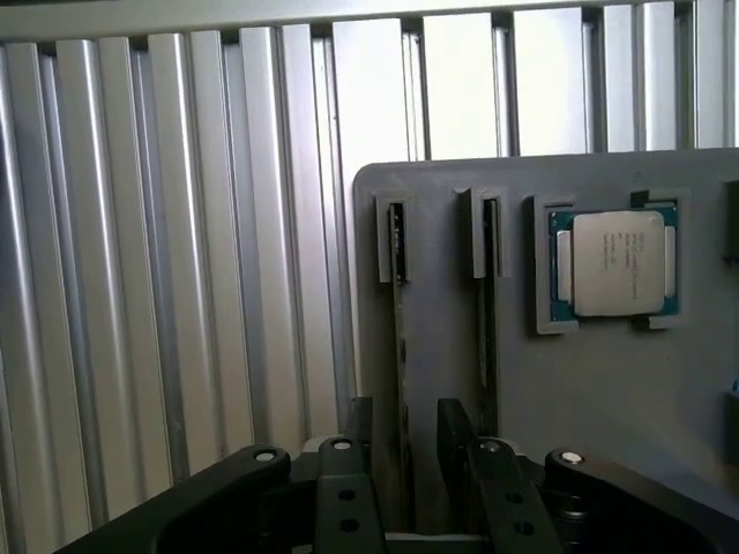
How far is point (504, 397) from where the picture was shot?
0.200 metres

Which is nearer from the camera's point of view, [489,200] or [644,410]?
[489,200]

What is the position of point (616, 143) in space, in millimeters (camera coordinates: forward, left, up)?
(202, -111, 62)

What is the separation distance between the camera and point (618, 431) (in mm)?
202

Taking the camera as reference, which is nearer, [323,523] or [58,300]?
[323,523]

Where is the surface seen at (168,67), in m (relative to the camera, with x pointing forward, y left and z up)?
(0.200, 0.089, 0.095)

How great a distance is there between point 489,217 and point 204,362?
140mm

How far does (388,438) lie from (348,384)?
0.030m

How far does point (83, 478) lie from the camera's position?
8.23 inches

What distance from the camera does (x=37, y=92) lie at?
7.89 inches

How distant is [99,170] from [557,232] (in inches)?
7.91

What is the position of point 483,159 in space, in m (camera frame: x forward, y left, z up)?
(0.195, -0.049, 0.053)

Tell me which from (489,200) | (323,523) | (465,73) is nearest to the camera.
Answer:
(323,523)

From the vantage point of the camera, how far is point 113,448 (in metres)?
0.209

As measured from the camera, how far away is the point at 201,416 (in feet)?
0.685

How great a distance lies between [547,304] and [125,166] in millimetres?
195

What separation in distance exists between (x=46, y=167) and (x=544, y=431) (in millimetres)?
253

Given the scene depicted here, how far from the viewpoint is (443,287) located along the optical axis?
0.198m

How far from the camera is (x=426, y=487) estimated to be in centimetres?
20.3

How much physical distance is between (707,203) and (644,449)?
0.112m

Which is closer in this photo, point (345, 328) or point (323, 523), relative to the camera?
point (323, 523)

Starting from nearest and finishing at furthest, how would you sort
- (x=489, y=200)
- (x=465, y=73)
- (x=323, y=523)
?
(x=323, y=523) → (x=489, y=200) → (x=465, y=73)

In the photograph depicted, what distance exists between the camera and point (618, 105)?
0.660 feet
